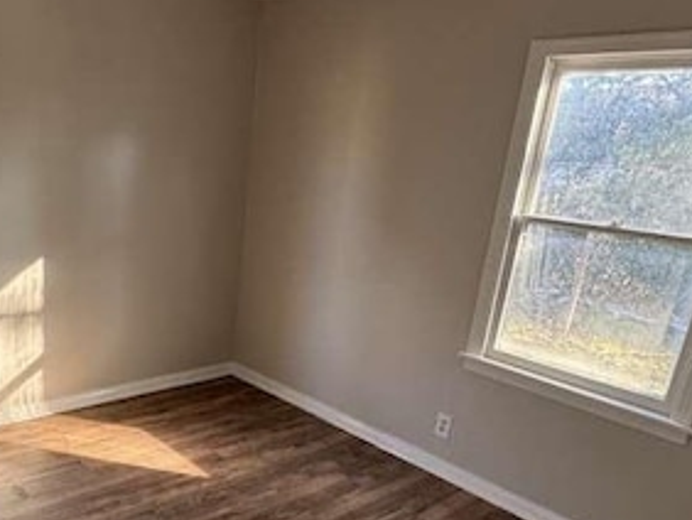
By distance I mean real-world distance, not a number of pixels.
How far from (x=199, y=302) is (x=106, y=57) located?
1586 mm

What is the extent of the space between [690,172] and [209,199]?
245cm

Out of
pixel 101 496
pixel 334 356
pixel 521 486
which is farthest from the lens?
pixel 334 356

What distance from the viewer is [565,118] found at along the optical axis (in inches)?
122

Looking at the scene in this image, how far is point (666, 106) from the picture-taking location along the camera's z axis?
2.85 meters

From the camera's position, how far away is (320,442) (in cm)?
358

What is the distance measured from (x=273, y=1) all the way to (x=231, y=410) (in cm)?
245

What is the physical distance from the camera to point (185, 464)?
3.08m

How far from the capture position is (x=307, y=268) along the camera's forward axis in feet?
13.1

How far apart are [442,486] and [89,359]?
6.82 ft

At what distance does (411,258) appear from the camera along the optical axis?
3504 mm

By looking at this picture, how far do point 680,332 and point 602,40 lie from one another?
1151 mm

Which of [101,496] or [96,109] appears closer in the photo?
[101,496]

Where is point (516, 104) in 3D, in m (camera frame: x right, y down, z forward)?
(0.67, -0.63, 3.16)

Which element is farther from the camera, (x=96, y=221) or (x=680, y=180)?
(x=96, y=221)

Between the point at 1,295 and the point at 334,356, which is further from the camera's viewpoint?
the point at 334,356

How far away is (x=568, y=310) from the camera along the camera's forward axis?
3.07 m

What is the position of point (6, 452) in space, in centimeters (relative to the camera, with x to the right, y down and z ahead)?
(-171, 97, 290)

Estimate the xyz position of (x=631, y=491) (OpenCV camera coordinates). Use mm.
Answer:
(1115, 965, 2848)

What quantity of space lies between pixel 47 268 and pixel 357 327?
1748mm

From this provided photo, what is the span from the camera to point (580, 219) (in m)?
3.04

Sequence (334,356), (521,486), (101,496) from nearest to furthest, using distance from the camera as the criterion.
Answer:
(101,496)
(521,486)
(334,356)

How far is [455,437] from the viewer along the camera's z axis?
3.35 m
